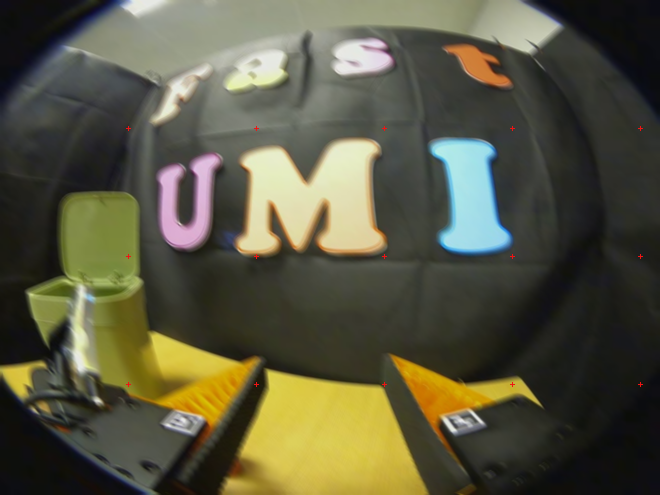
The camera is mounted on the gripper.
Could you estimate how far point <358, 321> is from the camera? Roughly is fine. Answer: Roughly 52 cm.
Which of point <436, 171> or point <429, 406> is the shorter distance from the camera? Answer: Point <429, 406>.
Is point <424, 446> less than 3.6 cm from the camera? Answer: No.
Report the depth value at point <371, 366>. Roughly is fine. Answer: Roughly 52 cm.
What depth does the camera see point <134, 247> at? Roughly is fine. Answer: Roughly 38 cm.
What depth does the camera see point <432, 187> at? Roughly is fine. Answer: Roughly 50 cm.
